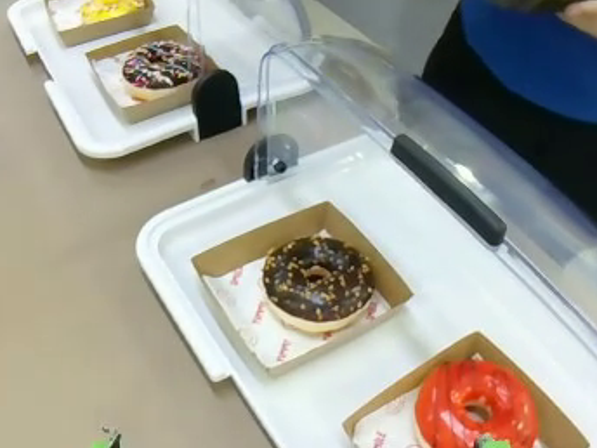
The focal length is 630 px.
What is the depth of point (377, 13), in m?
2.665
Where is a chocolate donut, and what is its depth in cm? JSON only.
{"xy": [316, 280], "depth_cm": 51.2}
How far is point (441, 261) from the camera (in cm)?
56.8
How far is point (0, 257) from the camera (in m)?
0.570
